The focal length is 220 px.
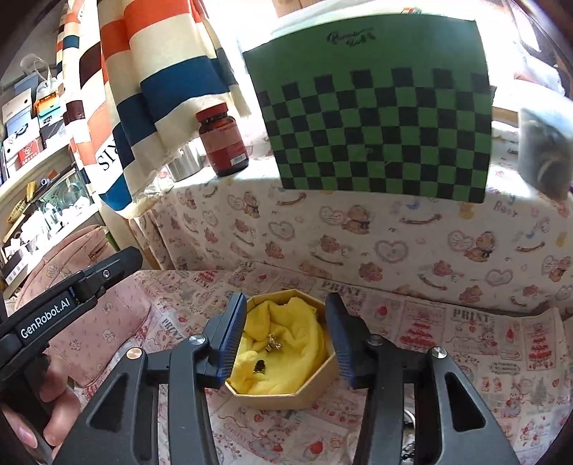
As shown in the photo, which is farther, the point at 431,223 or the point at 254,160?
the point at 254,160

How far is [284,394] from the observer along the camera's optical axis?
0.134 meters

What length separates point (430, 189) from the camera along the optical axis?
131mm

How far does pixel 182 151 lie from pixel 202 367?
1.325 ft

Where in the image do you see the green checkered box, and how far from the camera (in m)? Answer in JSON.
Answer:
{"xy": [376, 118], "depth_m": 0.120}

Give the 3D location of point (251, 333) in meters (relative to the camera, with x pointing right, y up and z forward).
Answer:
(-0.038, -0.098, 0.220)

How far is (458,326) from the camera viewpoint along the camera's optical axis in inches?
6.96

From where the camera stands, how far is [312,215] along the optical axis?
235 millimetres

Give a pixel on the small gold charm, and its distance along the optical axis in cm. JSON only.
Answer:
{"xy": [274, 342], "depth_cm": 21.0}

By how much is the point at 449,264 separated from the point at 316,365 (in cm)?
16.4

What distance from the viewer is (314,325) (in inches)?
7.37

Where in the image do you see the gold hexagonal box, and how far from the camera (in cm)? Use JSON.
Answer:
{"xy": [283, 393], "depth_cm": 14.3}

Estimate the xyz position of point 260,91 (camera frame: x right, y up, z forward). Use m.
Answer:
(-0.021, 0.118, 0.143)

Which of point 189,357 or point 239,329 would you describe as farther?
point 239,329

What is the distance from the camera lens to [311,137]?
15.3 centimetres

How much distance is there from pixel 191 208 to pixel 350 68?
32.6 cm

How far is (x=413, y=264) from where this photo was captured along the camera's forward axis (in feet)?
0.675

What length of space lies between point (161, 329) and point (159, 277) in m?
0.168

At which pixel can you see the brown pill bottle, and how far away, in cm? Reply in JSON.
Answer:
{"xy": [224, 143], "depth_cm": 26.6}

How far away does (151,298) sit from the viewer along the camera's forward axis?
0.337 meters

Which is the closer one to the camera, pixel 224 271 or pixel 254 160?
pixel 254 160
